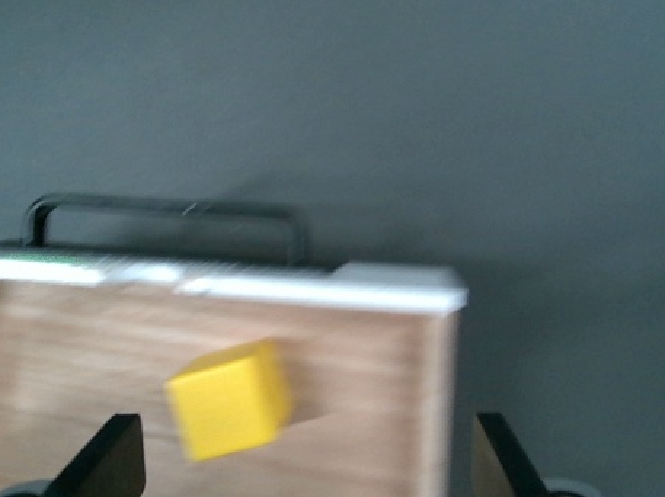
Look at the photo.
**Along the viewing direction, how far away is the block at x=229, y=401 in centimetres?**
~30.2 cm

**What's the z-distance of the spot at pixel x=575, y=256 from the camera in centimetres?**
~43.6 cm

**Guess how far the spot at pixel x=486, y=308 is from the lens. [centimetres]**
~44.9 cm

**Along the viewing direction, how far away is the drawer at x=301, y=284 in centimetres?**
~28.1 cm

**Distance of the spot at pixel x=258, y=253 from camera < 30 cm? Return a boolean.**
false

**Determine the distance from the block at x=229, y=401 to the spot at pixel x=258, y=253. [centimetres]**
~17.1 cm

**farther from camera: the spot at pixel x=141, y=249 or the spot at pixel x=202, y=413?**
the spot at pixel x=141, y=249

